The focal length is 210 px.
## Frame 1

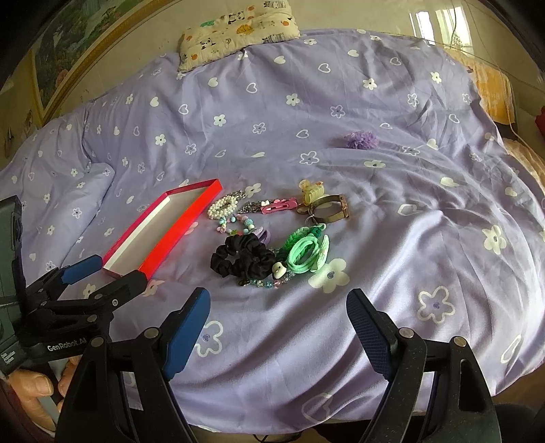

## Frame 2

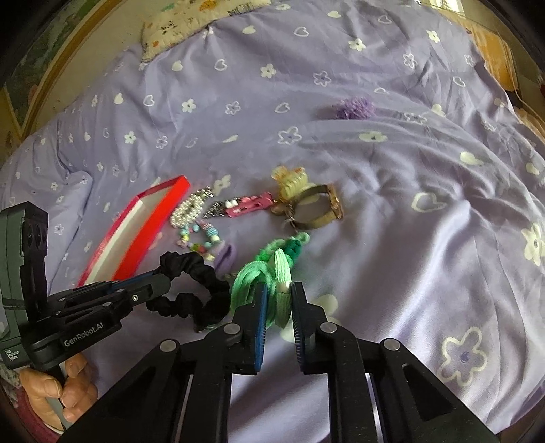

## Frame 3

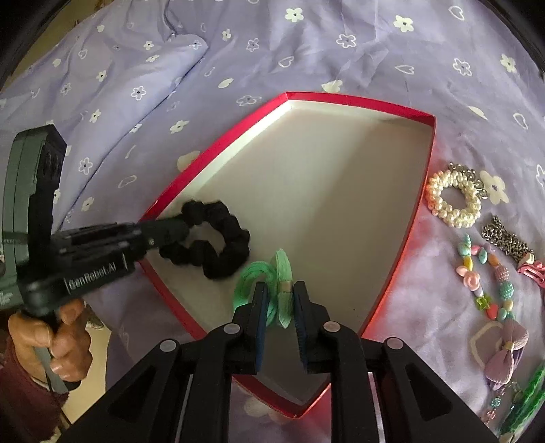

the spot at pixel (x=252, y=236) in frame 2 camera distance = 22.4 cm.
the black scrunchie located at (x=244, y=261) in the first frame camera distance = 23.1 cm.
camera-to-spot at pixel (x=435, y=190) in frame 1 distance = 25.7 cm.
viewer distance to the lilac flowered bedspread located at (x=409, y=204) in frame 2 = 17.1 cm.
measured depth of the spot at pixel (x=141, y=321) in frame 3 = 13.0 cm.
